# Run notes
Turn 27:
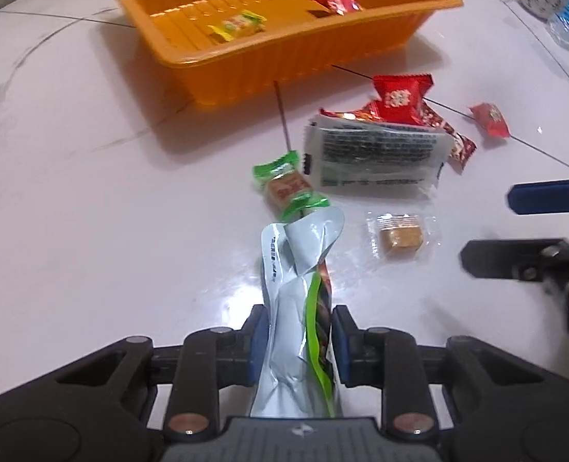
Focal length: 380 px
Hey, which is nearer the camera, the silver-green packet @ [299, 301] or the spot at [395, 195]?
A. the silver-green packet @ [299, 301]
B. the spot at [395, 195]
A.
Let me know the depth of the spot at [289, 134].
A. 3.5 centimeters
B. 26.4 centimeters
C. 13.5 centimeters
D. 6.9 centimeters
B.
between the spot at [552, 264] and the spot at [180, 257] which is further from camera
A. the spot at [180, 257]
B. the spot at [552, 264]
A.
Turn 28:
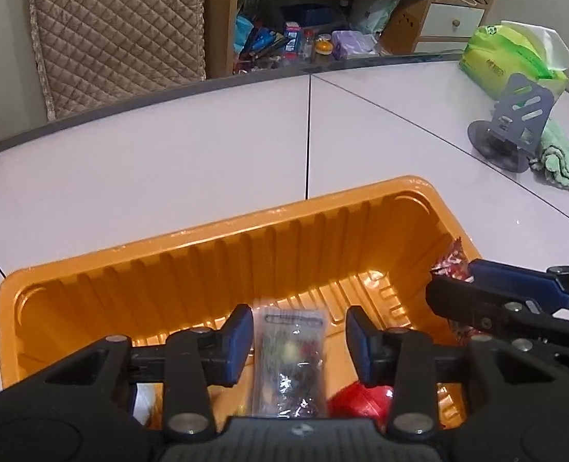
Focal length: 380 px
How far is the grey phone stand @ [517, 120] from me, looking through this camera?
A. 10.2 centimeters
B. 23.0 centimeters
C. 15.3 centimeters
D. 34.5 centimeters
D.
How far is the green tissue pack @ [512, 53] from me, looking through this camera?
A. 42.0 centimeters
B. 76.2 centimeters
A.
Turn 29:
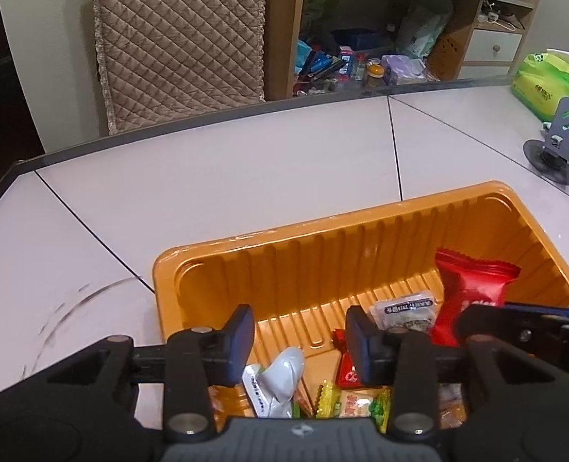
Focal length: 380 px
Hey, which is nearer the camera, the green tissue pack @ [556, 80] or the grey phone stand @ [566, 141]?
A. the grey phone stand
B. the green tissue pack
A.
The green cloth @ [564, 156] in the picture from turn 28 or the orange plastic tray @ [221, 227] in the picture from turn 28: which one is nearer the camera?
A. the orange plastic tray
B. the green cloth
A.
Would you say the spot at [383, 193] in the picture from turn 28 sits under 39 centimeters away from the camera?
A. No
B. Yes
B.
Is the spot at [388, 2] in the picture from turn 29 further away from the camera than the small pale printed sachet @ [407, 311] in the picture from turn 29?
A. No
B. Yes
B.
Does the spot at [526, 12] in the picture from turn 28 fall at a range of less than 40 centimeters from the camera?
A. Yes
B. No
B.
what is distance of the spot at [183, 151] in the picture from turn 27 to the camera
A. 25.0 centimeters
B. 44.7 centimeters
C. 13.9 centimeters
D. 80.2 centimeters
A.
